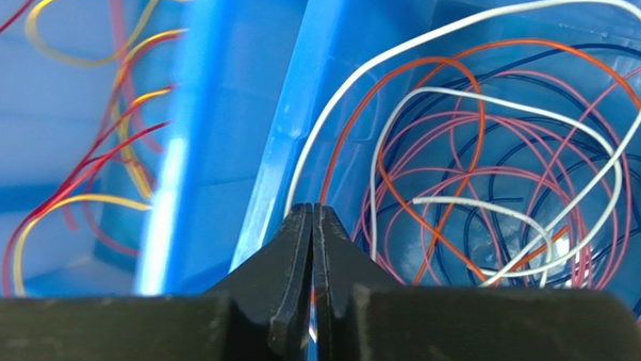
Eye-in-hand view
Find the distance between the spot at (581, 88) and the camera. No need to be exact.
20 cm
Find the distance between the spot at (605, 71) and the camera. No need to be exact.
19 cm
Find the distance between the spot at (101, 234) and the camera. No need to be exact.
29 cm
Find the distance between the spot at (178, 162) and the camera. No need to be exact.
15 cm
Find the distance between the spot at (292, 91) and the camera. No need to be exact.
14 cm
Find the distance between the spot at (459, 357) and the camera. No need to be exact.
3 cm
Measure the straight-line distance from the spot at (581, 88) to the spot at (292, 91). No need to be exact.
14 cm
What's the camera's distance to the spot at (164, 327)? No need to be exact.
3 cm
